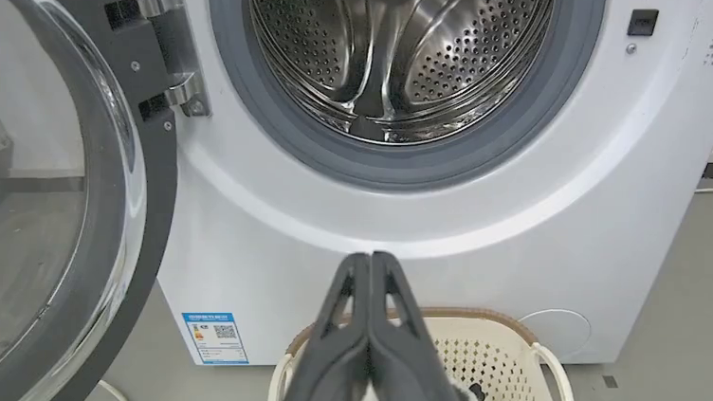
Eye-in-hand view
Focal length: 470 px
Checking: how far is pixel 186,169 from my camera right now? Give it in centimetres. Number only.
48.5
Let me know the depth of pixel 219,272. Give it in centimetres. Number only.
56.1
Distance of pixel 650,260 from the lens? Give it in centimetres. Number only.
50.9
